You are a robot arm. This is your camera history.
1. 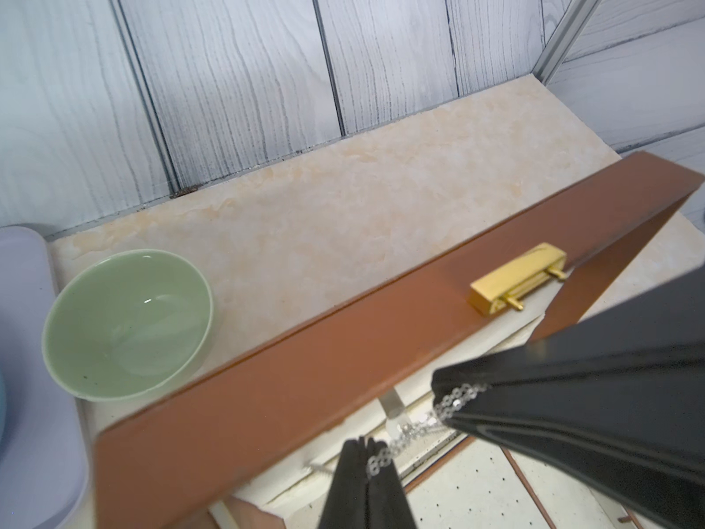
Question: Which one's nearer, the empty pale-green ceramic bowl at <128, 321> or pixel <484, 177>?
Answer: The empty pale-green ceramic bowl at <128, 321>.

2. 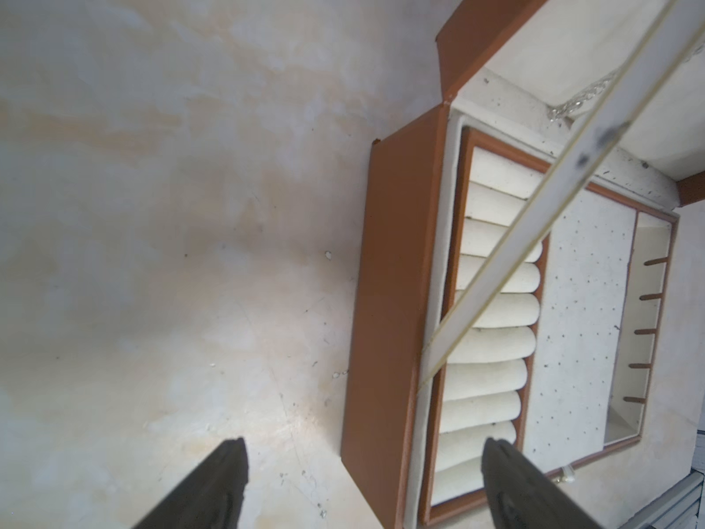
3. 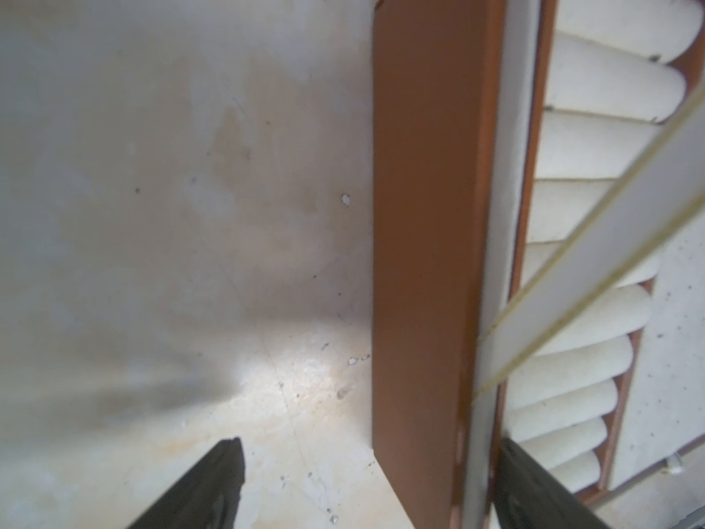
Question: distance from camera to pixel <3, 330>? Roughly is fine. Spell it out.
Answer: Three inches.

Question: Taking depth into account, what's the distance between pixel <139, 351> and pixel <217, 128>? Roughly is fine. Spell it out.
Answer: Three inches.

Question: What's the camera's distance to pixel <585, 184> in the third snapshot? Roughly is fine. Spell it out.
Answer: Three inches.

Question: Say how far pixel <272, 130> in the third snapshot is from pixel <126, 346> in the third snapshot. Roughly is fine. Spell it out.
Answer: Three inches.

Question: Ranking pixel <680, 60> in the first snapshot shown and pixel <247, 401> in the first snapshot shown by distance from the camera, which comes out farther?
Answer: Pixel <680, 60> in the first snapshot shown.

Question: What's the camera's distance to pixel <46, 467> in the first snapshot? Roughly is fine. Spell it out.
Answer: Eight inches.

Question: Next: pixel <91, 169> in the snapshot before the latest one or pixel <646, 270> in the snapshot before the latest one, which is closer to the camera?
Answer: Pixel <91, 169> in the snapshot before the latest one.

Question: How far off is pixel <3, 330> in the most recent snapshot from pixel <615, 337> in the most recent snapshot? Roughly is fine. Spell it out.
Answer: Seven inches.

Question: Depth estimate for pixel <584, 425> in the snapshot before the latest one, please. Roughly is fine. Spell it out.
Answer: Seven inches.

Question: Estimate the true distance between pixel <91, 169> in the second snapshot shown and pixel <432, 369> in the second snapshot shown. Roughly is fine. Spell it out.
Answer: Six inches.

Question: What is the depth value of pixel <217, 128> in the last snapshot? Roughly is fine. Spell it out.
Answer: Four inches.

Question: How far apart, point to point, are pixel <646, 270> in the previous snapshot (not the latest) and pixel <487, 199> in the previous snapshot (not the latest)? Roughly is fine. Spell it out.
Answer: Seven inches.

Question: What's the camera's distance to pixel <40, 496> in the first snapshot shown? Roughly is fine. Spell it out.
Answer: Eight inches.

